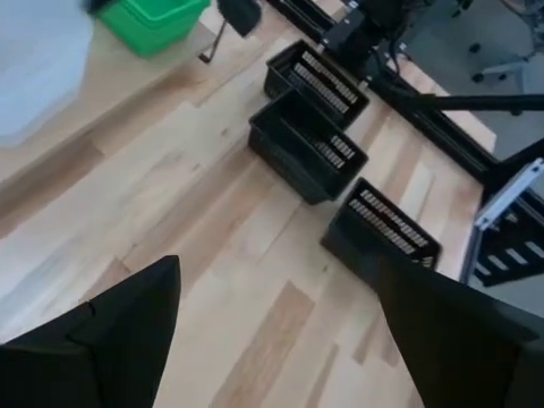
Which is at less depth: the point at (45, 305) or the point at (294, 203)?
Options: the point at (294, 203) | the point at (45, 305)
the point at (45, 305)
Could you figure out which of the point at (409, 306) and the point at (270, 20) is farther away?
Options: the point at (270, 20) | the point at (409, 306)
the point at (270, 20)
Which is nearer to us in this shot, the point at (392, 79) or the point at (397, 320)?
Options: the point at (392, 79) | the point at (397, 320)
the point at (397, 320)
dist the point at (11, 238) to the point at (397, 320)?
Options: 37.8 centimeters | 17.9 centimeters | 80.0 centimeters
37.8 centimeters
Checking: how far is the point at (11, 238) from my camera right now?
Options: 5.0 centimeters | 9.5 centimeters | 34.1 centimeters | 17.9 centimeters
34.1 centimeters
